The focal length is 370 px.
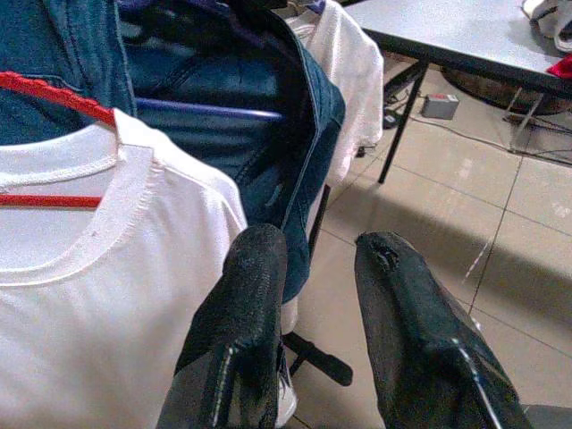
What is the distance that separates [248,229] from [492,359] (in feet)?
0.195

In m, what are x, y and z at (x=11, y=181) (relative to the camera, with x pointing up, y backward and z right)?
(0.017, -0.184, -0.142)

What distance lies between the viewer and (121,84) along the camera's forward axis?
21.3cm

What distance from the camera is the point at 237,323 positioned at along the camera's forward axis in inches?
2.44

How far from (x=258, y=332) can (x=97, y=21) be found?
8.44 inches

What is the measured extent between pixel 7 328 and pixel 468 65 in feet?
2.051

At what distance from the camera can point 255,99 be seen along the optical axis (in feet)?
0.913

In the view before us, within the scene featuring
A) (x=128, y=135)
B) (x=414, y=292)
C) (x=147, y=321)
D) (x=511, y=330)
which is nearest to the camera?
(x=414, y=292)

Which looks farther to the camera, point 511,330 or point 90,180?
point 511,330

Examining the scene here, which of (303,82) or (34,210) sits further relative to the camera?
(303,82)

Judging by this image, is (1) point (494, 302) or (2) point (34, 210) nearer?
(2) point (34, 210)

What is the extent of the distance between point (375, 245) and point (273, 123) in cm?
21.9

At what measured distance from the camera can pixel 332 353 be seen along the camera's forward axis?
92.9 cm

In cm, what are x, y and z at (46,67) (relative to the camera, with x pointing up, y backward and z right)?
(8.5, -20.8, -14.0)

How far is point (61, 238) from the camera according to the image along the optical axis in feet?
0.672

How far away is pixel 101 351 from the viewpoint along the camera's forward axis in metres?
0.253

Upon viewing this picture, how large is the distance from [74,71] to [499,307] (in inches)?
48.89

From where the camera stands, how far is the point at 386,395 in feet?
0.236

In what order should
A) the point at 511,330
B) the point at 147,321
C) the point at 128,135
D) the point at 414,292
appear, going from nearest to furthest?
the point at 414,292
the point at 128,135
the point at 147,321
the point at 511,330

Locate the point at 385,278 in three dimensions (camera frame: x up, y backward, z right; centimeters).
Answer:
(-1.3, -7.4, 2.0)

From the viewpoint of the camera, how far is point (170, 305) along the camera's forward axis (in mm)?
247

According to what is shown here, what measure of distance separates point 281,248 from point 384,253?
0.025 metres

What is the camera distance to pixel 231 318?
6.3 cm
